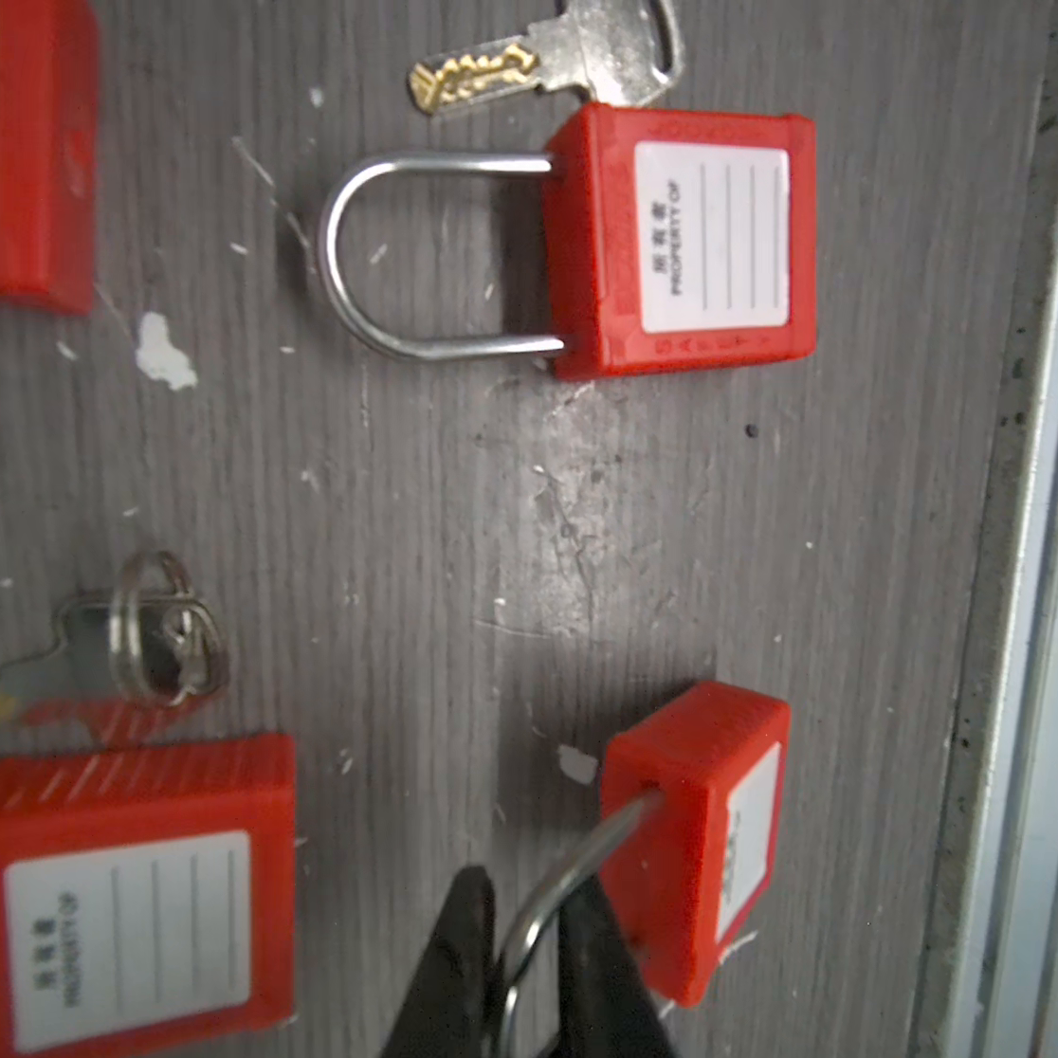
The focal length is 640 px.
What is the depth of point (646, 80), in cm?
11.9
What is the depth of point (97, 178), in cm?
9.3
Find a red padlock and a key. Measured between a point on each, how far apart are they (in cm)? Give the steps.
Red padlock: pixel (680, 195), depth ≈ 10.4 cm
Key: pixel (591, 49), depth ≈ 11.4 cm
Offset across the image ≈ 3.3 cm
Depth offset = 11.4 - 10.4 = 1.0 cm
Distance = sqrt(offset across the image^2 + depth offset^2) = sqrt(3.3^2 + 1.0^2) = 3.4 cm
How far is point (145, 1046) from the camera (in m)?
0.094
